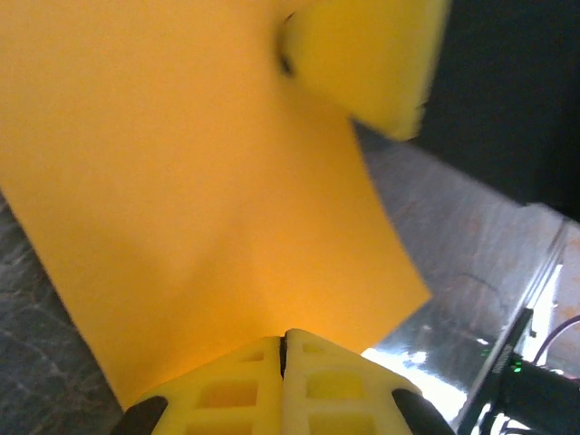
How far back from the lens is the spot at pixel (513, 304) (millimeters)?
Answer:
376 millimeters
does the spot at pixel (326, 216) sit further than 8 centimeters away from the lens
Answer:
Yes
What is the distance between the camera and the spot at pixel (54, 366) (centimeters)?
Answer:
7 centimeters
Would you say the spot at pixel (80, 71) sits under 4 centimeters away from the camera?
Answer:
No
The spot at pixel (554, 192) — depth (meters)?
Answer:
0.09 meters
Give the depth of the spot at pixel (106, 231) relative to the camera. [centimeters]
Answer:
7 centimeters
